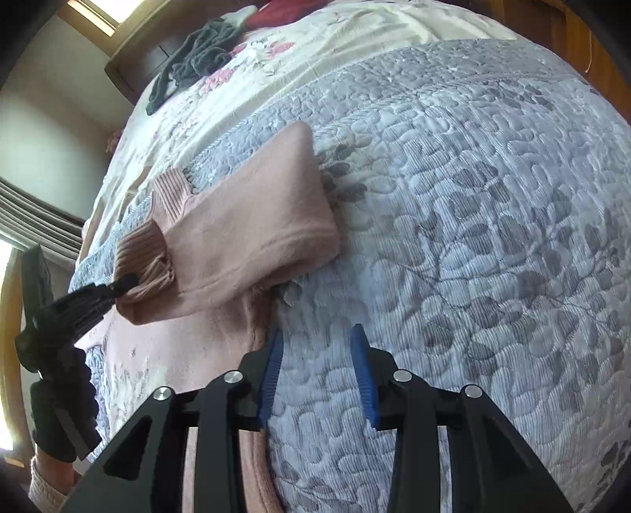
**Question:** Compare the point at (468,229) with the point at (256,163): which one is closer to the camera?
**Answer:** the point at (468,229)

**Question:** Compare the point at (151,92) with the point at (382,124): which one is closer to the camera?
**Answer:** the point at (382,124)

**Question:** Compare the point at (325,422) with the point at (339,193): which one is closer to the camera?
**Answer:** the point at (325,422)

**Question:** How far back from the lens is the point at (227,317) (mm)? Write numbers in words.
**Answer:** two hundred thirty-one millimetres

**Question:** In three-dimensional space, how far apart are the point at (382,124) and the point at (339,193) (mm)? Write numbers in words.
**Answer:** ninety-five millimetres

